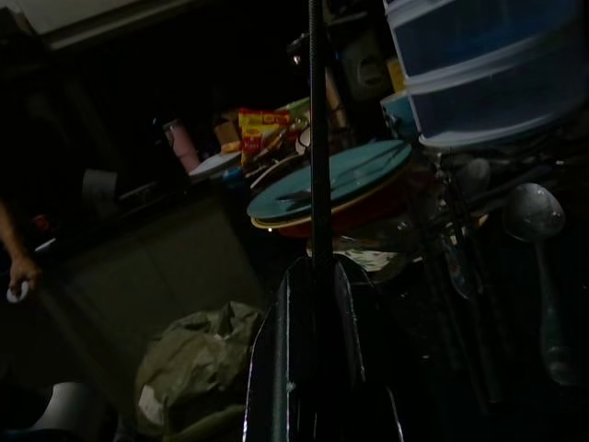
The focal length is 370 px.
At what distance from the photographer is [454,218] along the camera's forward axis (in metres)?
0.31

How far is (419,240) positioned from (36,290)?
121.8cm

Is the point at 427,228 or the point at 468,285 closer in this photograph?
the point at 468,285

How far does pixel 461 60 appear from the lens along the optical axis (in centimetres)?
48.0

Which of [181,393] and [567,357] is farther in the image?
[181,393]

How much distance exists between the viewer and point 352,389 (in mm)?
64

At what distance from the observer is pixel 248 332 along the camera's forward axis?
105.1cm

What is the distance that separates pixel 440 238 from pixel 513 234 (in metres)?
0.05

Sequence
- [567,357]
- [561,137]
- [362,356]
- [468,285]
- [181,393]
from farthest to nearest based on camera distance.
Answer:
1. [181,393]
2. [561,137]
3. [468,285]
4. [567,357]
5. [362,356]

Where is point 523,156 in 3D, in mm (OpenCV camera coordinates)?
(263, -66, 423)

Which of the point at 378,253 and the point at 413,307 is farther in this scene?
the point at 378,253

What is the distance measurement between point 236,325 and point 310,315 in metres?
1.10

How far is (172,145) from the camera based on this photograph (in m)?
1.43

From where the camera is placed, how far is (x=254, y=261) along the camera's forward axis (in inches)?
17.19

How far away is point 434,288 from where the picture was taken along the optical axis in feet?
0.81

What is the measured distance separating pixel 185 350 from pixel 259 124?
2.225 ft

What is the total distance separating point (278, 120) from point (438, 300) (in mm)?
956

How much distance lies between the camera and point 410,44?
55.2 cm

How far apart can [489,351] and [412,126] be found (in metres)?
0.58

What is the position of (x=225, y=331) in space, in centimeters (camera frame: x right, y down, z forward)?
(-20.8, 35.9, 112.7)

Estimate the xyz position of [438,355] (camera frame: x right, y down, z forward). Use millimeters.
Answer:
(76, 75, 194)

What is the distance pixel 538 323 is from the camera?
0.19 meters

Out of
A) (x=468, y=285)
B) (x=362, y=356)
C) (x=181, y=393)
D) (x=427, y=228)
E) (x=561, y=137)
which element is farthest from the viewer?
(x=181, y=393)
